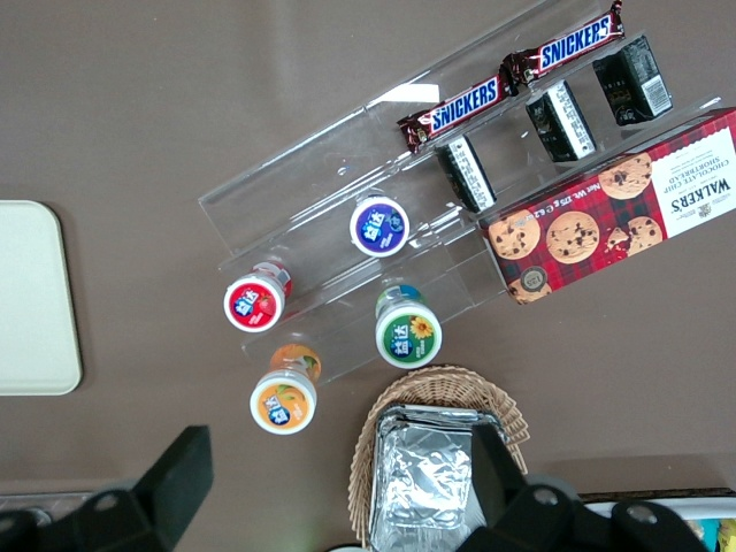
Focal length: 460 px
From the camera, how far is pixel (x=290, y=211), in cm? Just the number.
56.0
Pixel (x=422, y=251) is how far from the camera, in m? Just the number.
0.546
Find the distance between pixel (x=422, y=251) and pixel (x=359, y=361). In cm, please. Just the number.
15.7
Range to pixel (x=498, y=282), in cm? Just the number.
52.6
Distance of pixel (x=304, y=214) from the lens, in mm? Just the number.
560
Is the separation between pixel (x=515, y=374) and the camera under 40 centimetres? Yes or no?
No.
